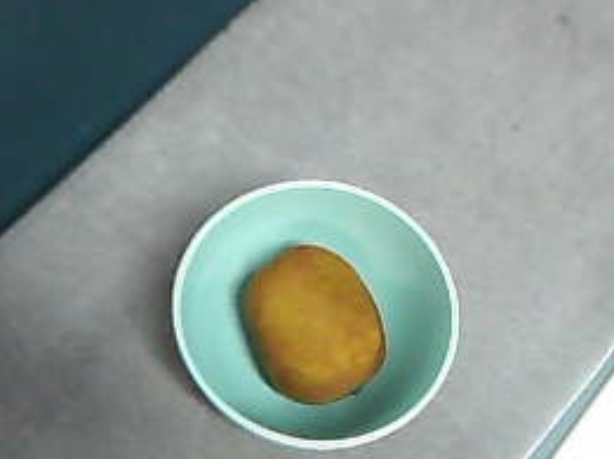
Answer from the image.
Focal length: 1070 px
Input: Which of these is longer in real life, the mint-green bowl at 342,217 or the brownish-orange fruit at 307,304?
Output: The mint-green bowl.
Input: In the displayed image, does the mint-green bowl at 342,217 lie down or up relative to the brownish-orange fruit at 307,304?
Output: Up.
